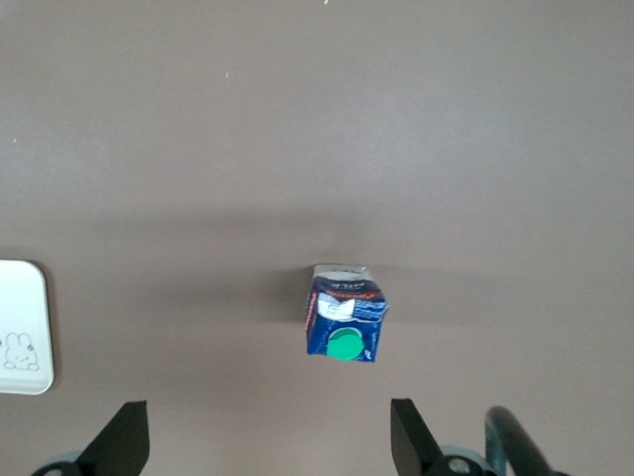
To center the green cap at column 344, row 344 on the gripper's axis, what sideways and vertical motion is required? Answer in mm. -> right by 58 millimeters, then down by 50 millimeters
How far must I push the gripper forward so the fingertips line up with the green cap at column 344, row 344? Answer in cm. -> 22.1 centimeters
